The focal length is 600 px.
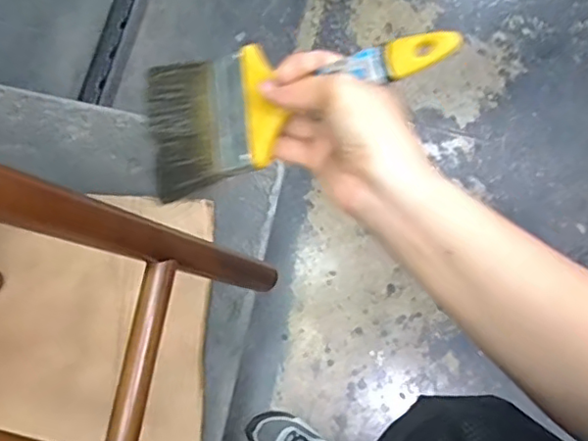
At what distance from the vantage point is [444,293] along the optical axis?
37.2 centimetres

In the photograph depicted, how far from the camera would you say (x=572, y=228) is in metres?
1.465

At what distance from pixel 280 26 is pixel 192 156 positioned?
1.152 metres

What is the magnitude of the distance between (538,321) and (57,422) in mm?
779

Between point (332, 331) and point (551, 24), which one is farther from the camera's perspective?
point (551, 24)

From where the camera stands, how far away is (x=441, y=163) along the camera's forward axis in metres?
1.504

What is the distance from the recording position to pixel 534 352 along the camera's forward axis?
35.6 centimetres

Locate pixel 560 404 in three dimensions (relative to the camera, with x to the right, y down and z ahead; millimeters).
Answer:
(158, 109, 356)

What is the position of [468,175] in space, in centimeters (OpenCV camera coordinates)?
(43.6, -11.1, 149.3)

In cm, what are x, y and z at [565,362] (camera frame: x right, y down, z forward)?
(15.8, 8.2, 34.8)

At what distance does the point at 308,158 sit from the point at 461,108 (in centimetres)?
120.7

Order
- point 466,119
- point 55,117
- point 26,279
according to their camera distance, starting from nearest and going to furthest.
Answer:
1. point 26,279
2. point 55,117
3. point 466,119

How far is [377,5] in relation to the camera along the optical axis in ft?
5.202

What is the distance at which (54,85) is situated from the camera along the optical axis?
1482mm

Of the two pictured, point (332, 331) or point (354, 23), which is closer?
point (332, 331)

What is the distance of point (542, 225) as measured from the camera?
4.770 feet

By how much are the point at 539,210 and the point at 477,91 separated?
1.124 feet

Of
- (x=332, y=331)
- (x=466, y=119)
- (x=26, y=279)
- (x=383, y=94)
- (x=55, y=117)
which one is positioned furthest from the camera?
(x=466, y=119)

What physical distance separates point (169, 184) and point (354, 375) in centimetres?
101.6

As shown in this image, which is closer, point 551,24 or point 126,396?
point 126,396

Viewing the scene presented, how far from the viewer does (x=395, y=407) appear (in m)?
1.338

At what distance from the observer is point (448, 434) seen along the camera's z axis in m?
0.401

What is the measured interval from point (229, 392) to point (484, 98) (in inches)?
40.24
